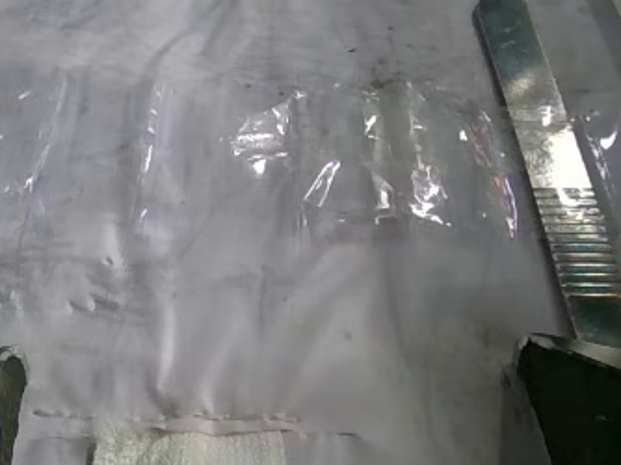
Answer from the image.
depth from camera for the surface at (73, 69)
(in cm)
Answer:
~14.7 centimetres.
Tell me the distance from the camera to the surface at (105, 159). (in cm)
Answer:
~13.0 centimetres.
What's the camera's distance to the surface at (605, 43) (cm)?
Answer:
~16.5 centimetres.
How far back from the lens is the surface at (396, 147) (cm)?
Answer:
~13.5 centimetres.
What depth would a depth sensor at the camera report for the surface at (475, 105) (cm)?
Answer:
~14.3 centimetres.
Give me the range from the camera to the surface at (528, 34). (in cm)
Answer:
~16.2 centimetres.
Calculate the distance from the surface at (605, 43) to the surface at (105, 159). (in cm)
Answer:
~10.6 centimetres.
